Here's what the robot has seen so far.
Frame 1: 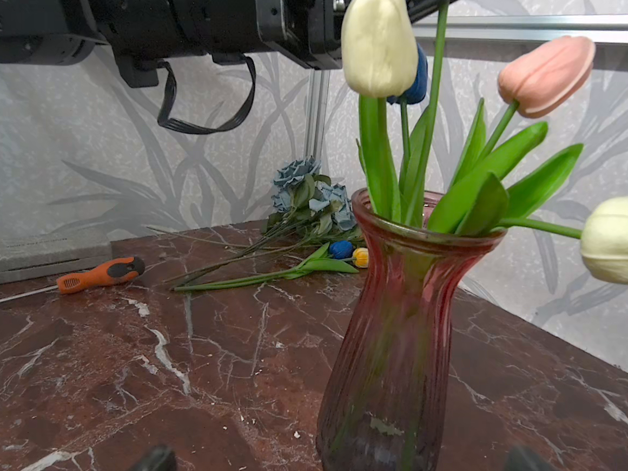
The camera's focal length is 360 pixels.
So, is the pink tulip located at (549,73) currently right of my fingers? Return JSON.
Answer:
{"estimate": true}
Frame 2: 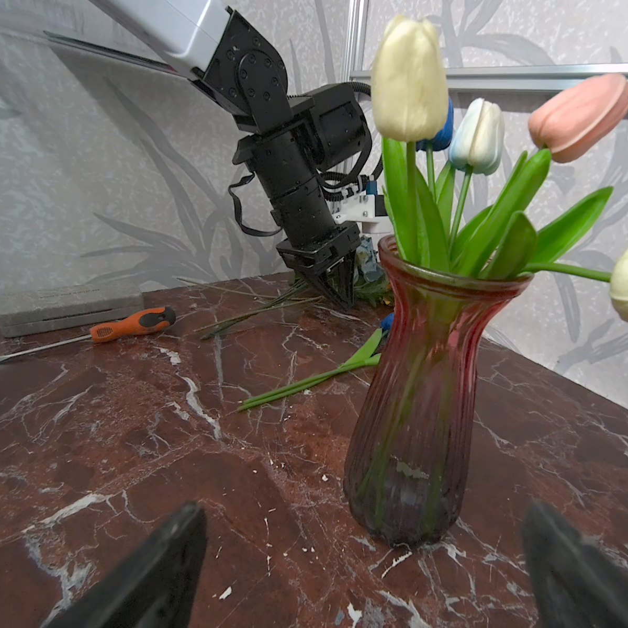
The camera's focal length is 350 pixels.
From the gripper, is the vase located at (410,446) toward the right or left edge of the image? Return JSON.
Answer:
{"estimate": "right"}
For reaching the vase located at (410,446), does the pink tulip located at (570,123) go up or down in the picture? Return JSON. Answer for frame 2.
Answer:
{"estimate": "down"}
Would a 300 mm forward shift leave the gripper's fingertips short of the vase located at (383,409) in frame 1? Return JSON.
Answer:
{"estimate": false}
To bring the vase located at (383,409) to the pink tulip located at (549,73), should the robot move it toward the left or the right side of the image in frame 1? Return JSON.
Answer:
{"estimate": "right"}
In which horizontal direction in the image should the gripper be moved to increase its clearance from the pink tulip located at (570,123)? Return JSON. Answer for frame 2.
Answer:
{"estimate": "left"}
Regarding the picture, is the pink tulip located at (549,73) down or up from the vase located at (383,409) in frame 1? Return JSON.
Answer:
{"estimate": "up"}
